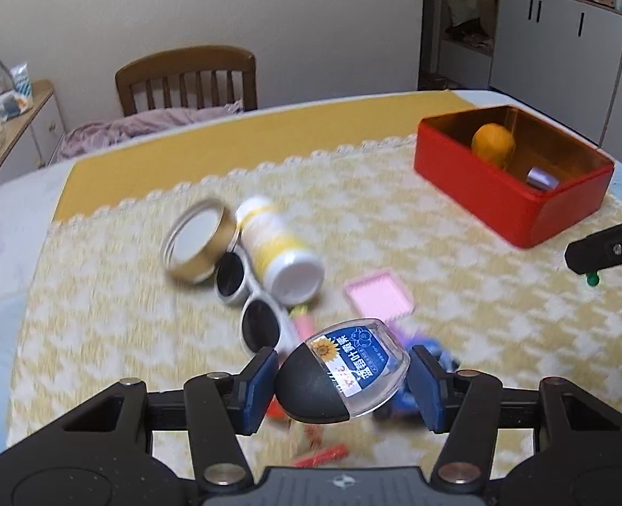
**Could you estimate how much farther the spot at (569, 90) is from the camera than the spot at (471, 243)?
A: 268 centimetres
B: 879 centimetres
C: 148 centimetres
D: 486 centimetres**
C

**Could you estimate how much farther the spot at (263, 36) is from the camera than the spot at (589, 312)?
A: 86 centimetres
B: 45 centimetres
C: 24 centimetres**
A

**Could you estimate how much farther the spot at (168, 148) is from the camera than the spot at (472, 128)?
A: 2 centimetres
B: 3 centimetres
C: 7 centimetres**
C

